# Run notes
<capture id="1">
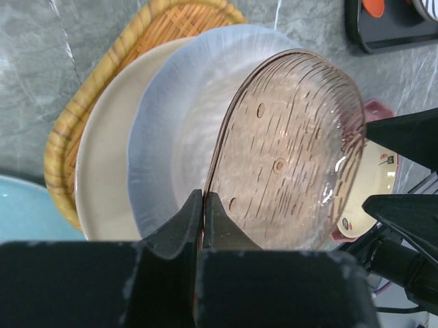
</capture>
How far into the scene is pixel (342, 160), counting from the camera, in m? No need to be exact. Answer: 0.22 m.
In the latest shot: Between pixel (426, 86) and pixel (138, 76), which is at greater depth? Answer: Pixel (426, 86).
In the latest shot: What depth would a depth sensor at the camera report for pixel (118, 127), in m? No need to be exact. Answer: 0.17 m.
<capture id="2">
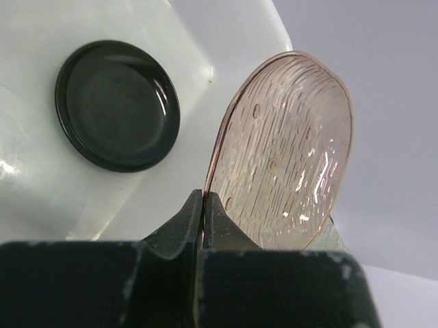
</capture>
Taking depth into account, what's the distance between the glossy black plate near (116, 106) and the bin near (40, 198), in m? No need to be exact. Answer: 0.13 m.
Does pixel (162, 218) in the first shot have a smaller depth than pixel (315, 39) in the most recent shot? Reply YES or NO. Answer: YES.
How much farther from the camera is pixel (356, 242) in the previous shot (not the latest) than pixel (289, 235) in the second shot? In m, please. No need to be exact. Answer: 0.22 m.
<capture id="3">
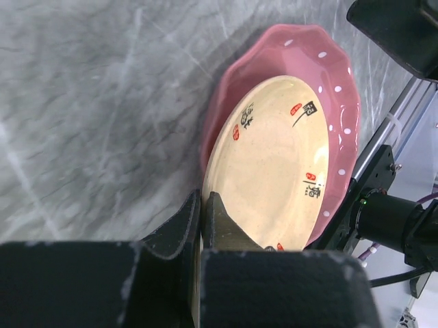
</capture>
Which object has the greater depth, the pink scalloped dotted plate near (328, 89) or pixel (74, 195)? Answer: The pink scalloped dotted plate near (328, 89).
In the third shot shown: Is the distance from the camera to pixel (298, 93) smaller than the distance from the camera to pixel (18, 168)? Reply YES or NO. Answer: NO.
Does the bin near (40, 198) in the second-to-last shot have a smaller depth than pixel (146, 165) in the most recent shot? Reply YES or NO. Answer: NO.
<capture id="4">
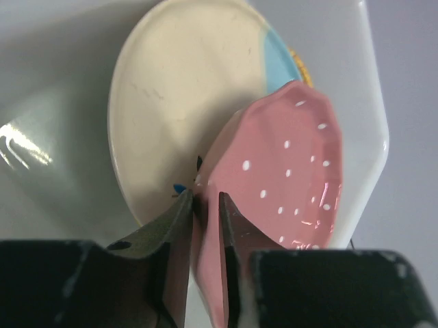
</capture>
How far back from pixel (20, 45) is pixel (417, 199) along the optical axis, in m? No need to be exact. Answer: 0.28 m.
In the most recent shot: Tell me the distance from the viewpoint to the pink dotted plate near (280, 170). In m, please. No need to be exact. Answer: 0.21 m.
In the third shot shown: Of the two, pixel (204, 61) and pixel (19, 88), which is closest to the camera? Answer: Pixel (19, 88).
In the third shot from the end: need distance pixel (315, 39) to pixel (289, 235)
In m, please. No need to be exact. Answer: 0.32 m.
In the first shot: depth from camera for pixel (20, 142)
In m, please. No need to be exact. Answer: 0.17 m.
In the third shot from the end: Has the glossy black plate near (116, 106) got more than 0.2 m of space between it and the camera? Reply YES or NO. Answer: YES.
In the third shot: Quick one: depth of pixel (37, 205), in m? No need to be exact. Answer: 0.14 m.
